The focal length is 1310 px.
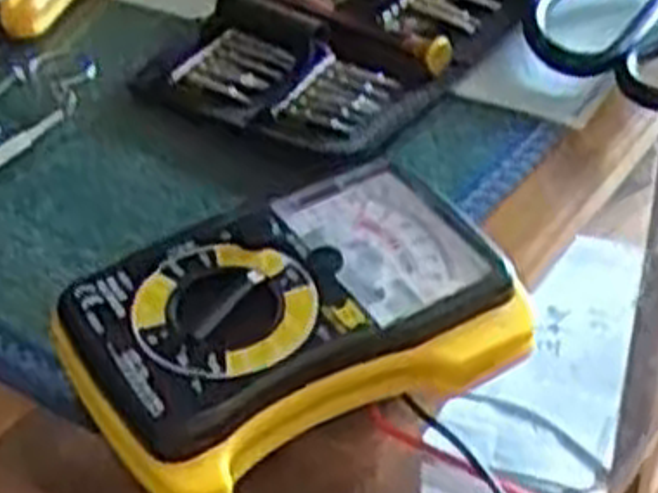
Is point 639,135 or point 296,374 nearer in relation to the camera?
point 296,374

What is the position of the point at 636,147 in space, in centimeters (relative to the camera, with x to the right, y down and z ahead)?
(11.3, -3.6, 47.4)

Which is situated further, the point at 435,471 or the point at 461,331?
the point at 435,471

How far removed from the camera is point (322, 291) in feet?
1.15

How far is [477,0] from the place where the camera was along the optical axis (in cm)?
51.5

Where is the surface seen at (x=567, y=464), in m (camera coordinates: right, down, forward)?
(0.184, 0.168, 1.009)

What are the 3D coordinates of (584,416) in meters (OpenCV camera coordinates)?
(0.228, 0.151, 1.167)

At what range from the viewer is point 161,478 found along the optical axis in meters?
0.31

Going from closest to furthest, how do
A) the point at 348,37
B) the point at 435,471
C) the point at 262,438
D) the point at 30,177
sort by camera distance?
the point at 262,438
the point at 30,177
the point at 348,37
the point at 435,471

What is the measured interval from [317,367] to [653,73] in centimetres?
22.1

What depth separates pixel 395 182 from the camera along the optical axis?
1.247ft

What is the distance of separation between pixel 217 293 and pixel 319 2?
0.679 ft

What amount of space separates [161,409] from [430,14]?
237 mm

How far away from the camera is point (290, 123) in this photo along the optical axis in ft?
1.49

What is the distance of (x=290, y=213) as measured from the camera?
0.38 m

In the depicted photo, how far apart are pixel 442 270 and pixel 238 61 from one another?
0.510ft

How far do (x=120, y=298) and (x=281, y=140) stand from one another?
0.398 ft

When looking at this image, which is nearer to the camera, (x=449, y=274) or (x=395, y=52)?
(x=449, y=274)

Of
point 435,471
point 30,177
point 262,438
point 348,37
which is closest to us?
point 262,438

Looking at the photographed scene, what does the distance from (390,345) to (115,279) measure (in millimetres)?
75

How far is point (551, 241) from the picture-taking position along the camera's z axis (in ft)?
1.41

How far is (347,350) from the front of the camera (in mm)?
339

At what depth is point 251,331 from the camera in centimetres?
33.8
